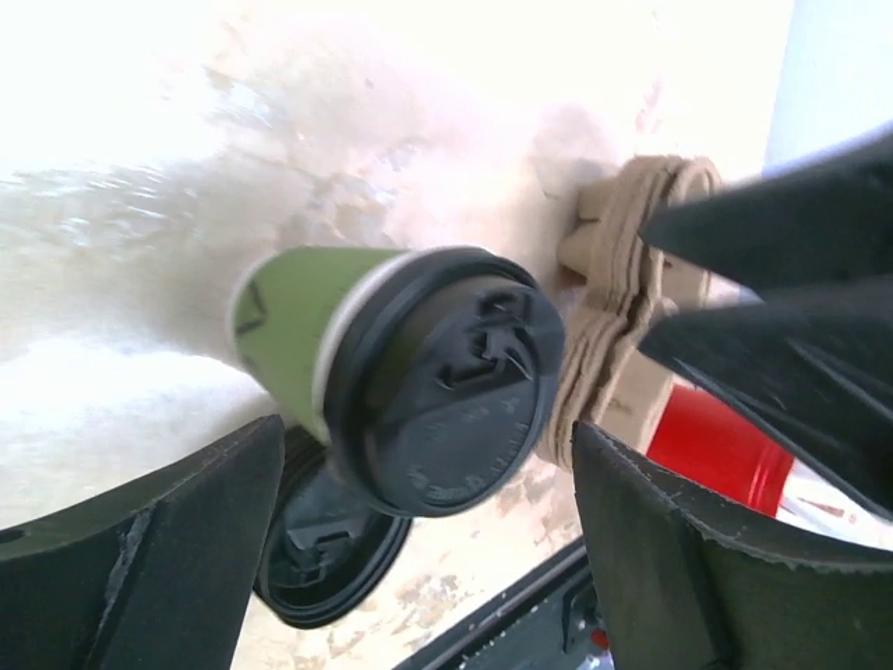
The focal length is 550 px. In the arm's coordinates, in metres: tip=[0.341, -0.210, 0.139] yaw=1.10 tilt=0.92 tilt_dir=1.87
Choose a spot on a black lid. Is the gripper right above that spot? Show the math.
Black lid: pixel (441, 390)
Where the gripper would land: (408, 421)
Offset right in the image ≈ 0.012 m
Offset up in the image ≈ 0.007 m
Image right, in the arm's axes = (cos(yaw), sin(yaw)) = (cos(1.10), sin(1.10)) = (0.454, 0.891)
Image up, in the arm's axes = (-sin(yaw), cos(yaw)) = (-0.891, 0.454)
Move = offset right × image right + offset up × image up = 0.012 × (0.454, 0.891) + 0.007 × (-0.891, 0.454) = (-0.001, 0.014) m
Target = tip + move = (0.341, -0.210) + (-0.001, 0.014) = (0.340, -0.196) m
Length of the move = √((-0.001)² + 0.014²) = 0.014 m
Lined up (within 0.02 m)? 0.014 < 0.02, so yes
